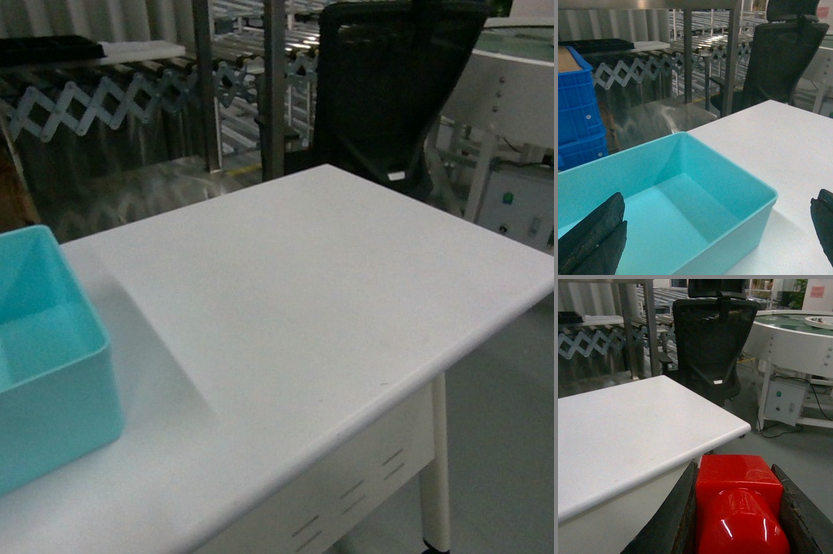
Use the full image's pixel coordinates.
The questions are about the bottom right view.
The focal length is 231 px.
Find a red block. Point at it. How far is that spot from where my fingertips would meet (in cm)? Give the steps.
Where the fingertips would meet: at (730, 473), depth ≈ 10.1 cm
Red block: at (739, 504), depth ≈ 7.1 cm
Ahead = object depth − fingertip depth = 7.1 − 10.1 = -3.0 cm
Right of the fingertips ≈ 0.0 cm
Down from the fingertips ≈ 0.3 cm
Distance = √(ahead² + right² + down²) = √((-3.0)² + 0.0² + 0.3²) = 3.0 cm
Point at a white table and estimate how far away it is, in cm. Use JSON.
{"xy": [609, 433], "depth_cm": 58.7}
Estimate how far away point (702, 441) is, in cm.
56.3
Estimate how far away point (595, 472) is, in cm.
45.8
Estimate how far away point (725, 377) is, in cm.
145.6
